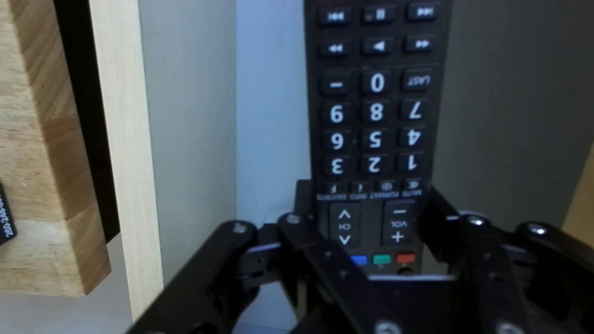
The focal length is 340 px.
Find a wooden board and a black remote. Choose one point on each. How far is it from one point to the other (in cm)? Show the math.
Wooden board: at (54, 260), depth ≈ 21.5 cm
Black remote: at (376, 41), depth ≈ 11.2 cm
Difference across the image ≈ 20.6 cm
Depth difference = 21.5 - 11.2 = 10.3 cm
Straight-line distance = √(difference across the image² + depth difference²) = √(20.6² + 10.3²) = 23.0 cm
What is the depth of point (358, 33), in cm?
11.2
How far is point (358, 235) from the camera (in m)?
0.139
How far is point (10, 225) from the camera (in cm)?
20.2
